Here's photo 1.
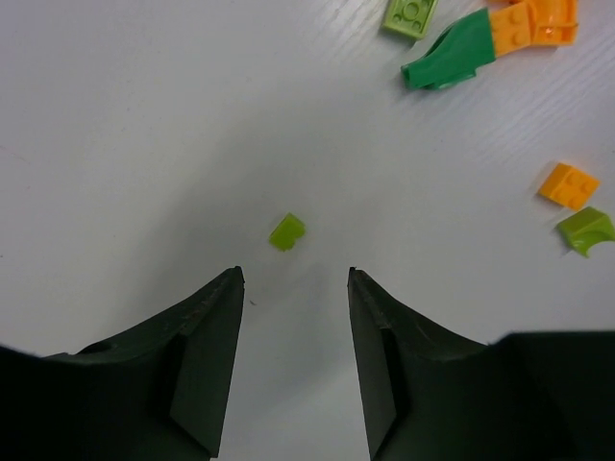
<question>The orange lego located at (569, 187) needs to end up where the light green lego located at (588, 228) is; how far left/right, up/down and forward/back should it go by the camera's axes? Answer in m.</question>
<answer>Right 0.011 meters, then down 0.018 meters, then forward 0.004 meters</answer>
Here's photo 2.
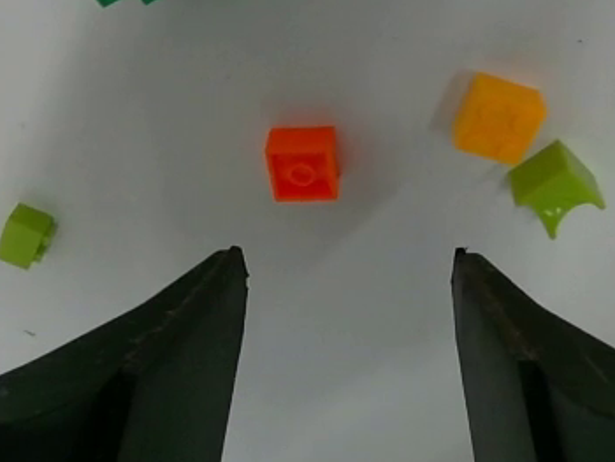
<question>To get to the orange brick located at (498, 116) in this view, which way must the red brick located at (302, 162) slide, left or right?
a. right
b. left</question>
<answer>a</answer>
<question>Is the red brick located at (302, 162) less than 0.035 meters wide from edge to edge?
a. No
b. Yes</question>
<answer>b</answer>
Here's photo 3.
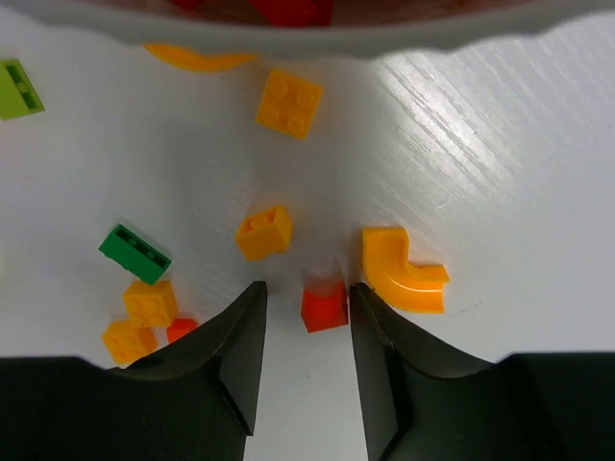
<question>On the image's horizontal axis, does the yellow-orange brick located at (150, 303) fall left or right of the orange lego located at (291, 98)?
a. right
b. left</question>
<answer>b</answer>
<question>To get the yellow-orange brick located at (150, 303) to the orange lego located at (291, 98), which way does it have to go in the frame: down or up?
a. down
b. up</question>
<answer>b</answer>
